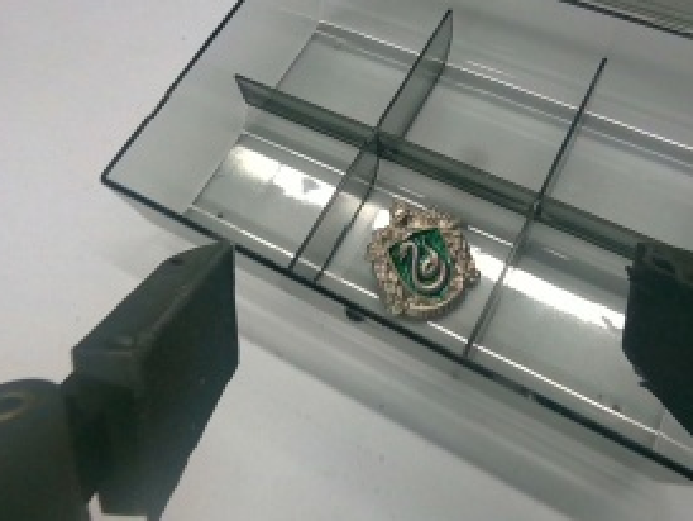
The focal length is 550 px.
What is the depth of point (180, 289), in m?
0.08
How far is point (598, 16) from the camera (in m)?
0.19
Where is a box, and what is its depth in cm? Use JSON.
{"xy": [570, 89], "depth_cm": 21.0}
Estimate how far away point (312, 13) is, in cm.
23.1
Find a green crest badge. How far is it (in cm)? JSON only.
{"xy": [416, 249], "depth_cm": 18.5}
